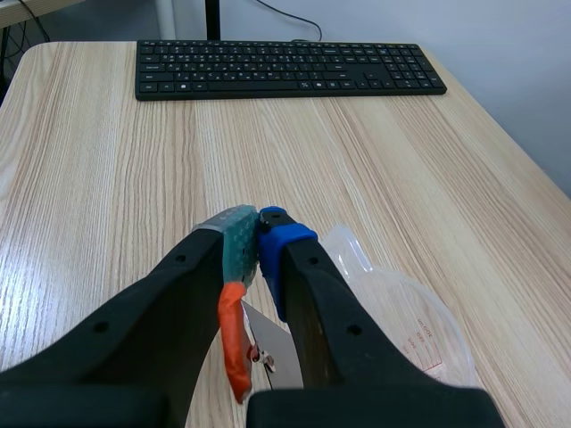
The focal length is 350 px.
Find the distance between the surface at (543,219) and the camera.
=> approx. 36.0 cm
Compared to the surface at (390,103), how much farther from the lens is the surface at (69,38)?
=> approx. 37.1 cm
Find the distance between the black keyboard at pixel (286,67) and the camera.
=> approx. 46.2 cm
Taking 30 cm as the threshold, is the surface at (436,35) beyond it from the camera?
=> yes
